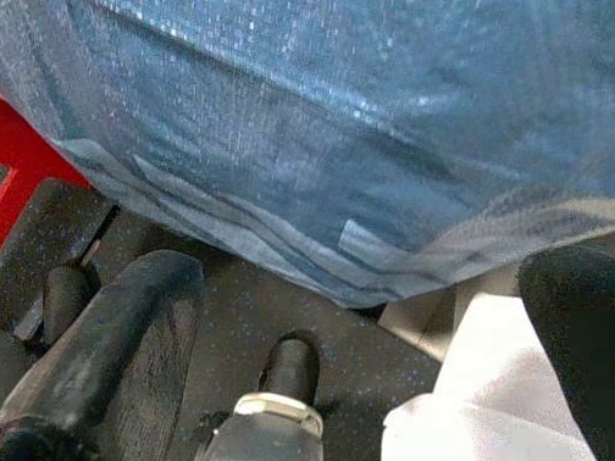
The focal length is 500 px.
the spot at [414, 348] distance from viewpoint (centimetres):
64.5
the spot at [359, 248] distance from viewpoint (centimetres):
26.0
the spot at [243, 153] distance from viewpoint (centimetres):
21.2
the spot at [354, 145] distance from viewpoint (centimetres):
17.2
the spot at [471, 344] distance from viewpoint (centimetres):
34.0
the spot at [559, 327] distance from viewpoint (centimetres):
9.0
